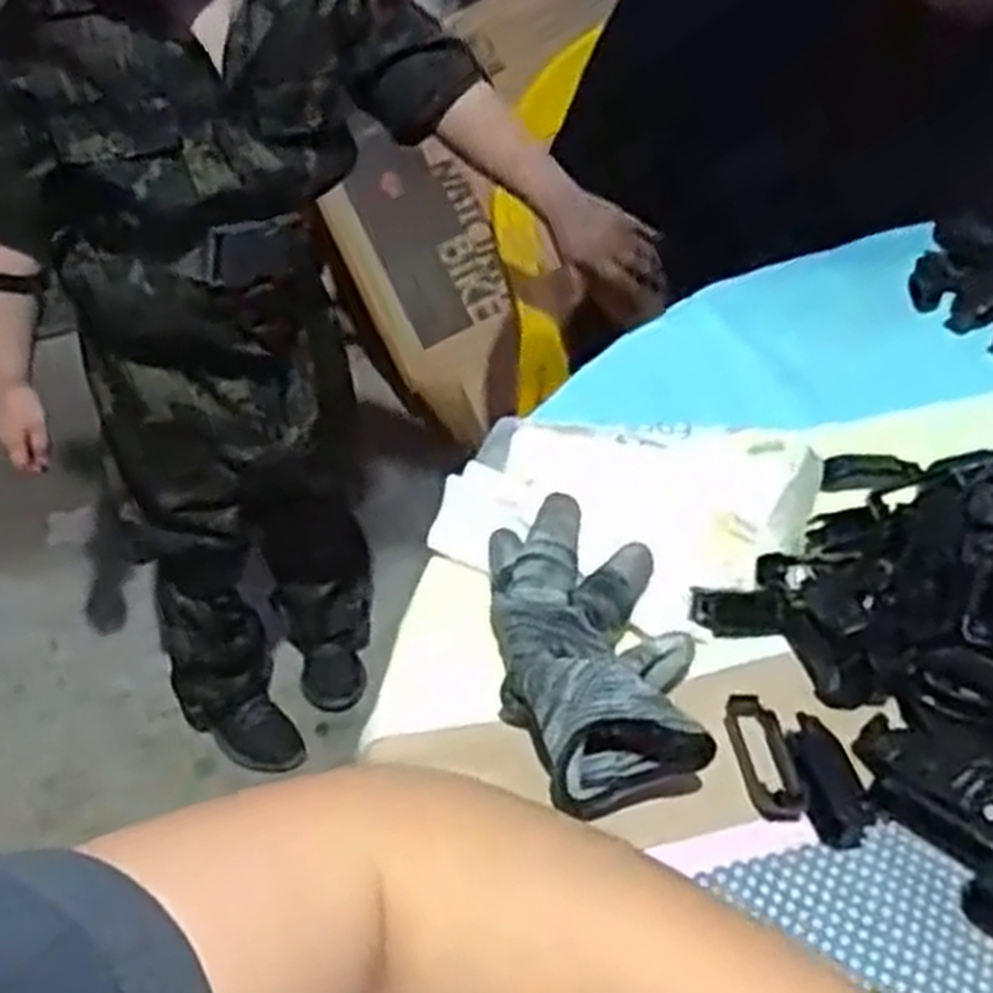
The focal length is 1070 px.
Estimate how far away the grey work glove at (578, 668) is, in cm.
42.1
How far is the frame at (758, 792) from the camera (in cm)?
39.7
